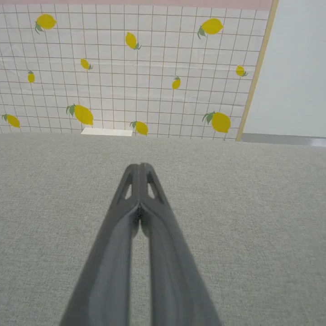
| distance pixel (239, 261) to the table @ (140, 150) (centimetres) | 24 |
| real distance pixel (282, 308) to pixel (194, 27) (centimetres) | 83 |
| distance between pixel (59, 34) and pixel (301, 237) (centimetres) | 91 |
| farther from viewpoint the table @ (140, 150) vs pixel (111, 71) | pixel (111, 71) |
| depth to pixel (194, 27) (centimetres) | 77 |
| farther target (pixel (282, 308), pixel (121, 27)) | pixel (121, 27) |
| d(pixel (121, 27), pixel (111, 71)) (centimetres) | 16 |
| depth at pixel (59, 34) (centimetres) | 75 |
